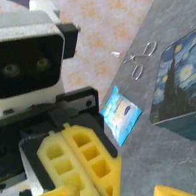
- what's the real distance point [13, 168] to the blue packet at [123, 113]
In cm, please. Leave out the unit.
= 38.5
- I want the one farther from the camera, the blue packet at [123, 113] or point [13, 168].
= blue packet at [123, 113]
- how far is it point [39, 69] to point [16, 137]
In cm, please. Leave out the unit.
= 4.9
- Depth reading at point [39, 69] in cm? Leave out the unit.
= 14.0
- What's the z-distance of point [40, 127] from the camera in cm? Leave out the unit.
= 15.2
